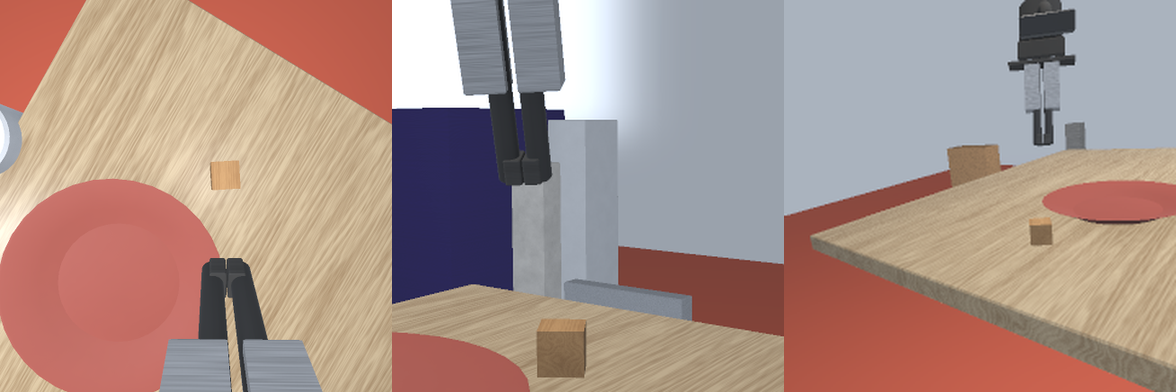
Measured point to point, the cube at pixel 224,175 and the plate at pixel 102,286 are 7.7 in apart.
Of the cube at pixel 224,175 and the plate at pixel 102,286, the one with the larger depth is the plate.
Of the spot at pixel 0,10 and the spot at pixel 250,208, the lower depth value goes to the spot at pixel 250,208.
